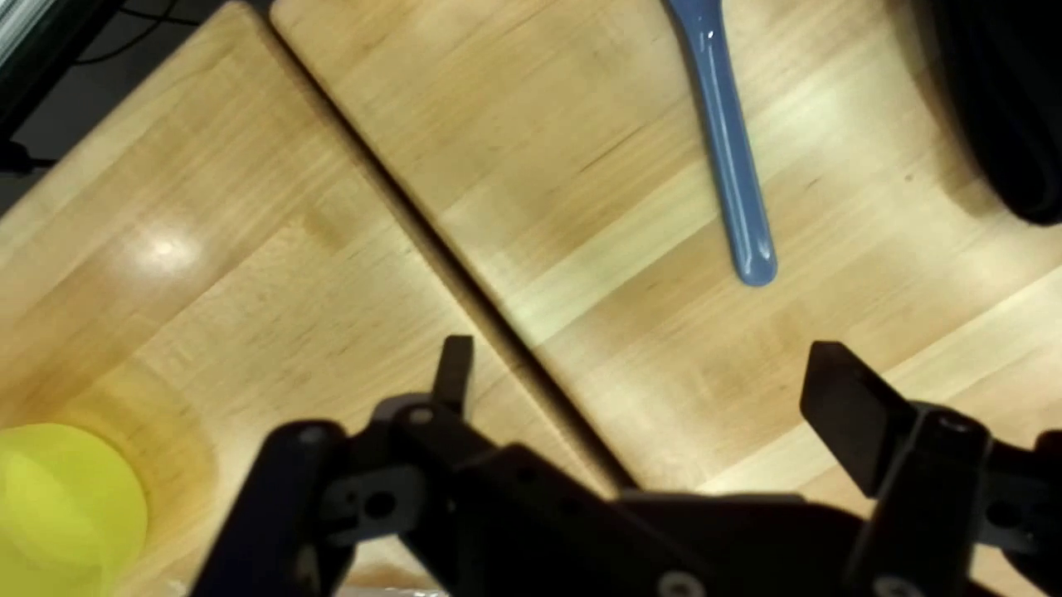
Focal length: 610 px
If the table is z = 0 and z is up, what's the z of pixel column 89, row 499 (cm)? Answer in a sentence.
Its height is 3.6 centimetres.
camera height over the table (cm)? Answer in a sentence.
The camera is at 28.7 centimetres.
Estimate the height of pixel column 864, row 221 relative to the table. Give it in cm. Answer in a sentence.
It's 0.0 centimetres up.
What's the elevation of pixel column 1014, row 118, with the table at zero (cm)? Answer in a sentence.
It's 2.8 centimetres up.
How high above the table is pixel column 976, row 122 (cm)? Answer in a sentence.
Its height is 2.0 centimetres.
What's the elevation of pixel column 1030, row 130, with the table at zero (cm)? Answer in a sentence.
Its height is 3.0 centimetres.
